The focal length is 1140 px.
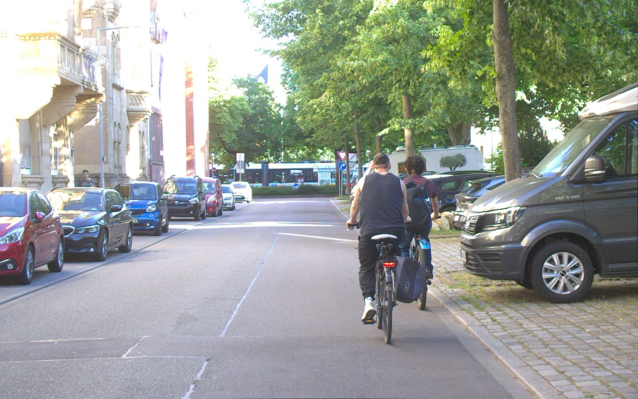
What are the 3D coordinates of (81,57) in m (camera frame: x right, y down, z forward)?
(-6.53, -3.80, 31.62)

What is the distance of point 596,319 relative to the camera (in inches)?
464

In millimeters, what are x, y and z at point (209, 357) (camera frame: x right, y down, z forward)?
(-909, 1368, 9655)

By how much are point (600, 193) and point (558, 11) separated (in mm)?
4560

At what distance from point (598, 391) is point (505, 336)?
2.87m

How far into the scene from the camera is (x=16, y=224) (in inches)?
674

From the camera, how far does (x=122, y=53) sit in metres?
45.2

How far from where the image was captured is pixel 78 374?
358 inches

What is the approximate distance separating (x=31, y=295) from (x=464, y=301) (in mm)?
6217

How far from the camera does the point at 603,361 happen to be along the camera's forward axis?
30.1ft

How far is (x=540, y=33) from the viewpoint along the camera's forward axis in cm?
1784

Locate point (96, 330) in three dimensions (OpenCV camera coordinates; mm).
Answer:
(-2297, 1396, 11857)

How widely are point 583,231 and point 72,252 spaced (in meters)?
10.3

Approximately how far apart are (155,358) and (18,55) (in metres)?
21.0

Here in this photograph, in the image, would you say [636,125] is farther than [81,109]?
No

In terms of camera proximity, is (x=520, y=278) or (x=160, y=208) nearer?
(x=520, y=278)

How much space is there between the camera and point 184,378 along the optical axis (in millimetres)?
8756

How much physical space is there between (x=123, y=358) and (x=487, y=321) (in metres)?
4.09

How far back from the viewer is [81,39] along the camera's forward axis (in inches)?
1259

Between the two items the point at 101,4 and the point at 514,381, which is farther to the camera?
the point at 101,4

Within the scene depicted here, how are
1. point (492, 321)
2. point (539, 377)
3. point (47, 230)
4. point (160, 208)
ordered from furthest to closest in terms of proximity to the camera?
point (160, 208)
point (47, 230)
point (492, 321)
point (539, 377)

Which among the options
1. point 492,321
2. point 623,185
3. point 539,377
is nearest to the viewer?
point 539,377

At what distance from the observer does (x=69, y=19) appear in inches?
1178
